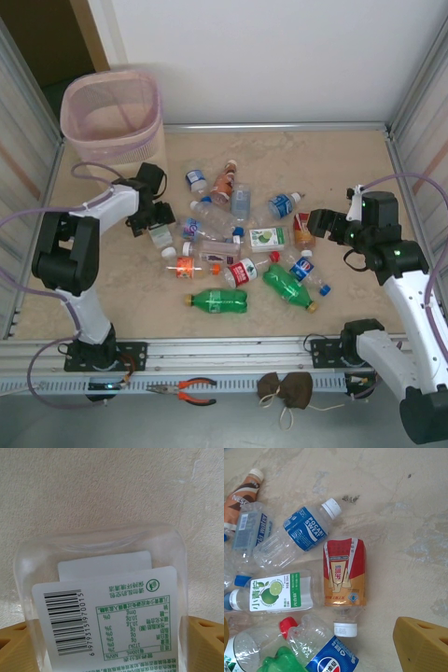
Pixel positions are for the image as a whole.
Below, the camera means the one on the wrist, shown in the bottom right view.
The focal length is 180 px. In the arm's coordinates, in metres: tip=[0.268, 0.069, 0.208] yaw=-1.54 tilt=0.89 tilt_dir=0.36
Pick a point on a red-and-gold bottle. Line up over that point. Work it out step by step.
Red-and-gold bottle: pixel (344, 571)
Spot straight below the gripper: (359, 626)
Offset right in the picture: about -0.008 m
Offset up in the picture: about 0.066 m
Picture right, in the arm's axes = (cos(yaw), sin(yaw)) = (cos(-1.54), sin(-1.54)) = (0.031, -1.000)
Picture up, in the arm's axes = (-sin(yaw), cos(yaw)) = (1.000, 0.031)
Move = offset right * picture right + offset up * picture up = -0.008 * (0.031, -1.000) + 0.066 * (1.000, 0.031) = (0.066, 0.010) m
Target = tip + move = (0.268, 0.069) + (0.066, 0.010) = (0.334, 0.079) m
Length of the move = sqrt(0.066^2 + 0.010^2) = 0.067 m
Lined up before moving (within 0.02 m)? 0.067 >= 0.02, so no
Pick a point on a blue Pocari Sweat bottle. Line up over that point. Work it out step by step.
Blue Pocari Sweat bottle: pixel (303, 531)
Spot straight below the gripper: (359, 626)
Offset right in the picture: about -0.066 m
Offset up in the picture: about 0.136 m
Picture right, in the arm's axes = (cos(yaw), sin(yaw)) = (cos(-1.54), sin(-1.54)) = (0.031, -1.000)
Picture up, in the arm's axes = (-sin(yaw), cos(yaw)) = (1.000, 0.031)
Move = offset right * picture right + offset up * picture up = -0.066 * (0.031, -1.000) + 0.136 * (1.000, 0.031) = (0.134, 0.070) m
Target = tip + move = (0.268, 0.069) + (0.134, 0.070) = (0.402, 0.139) m
Length of the move = sqrt(0.134^2 + 0.070^2) = 0.151 m
Lined up before moving (within 0.02 m)? 0.151 >= 0.02, so no
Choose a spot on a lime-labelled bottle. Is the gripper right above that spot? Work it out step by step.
Lime-labelled bottle: pixel (273, 592)
Spot straight below the gripper: (359, 626)
Offset right in the picture: about -0.126 m
Offset up in the picture: about 0.051 m
Picture right, in the arm's axes = (cos(yaw), sin(yaw)) = (cos(-1.54), sin(-1.54)) = (0.031, -1.000)
Picture up, in the arm's axes = (-sin(yaw), cos(yaw)) = (1.000, 0.031)
Move = offset right * picture right + offset up * picture up = -0.126 * (0.031, -1.000) + 0.051 * (1.000, 0.031) = (0.047, 0.128) m
Target = tip + move = (0.268, 0.069) + (0.047, 0.128) = (0.315, 0.197) m
Length of the move = sqrt(0.047^2 + 0.128^2) = 0.136 m
Lined up (within 0.02 m)? 0.136 >= 0.02, so no
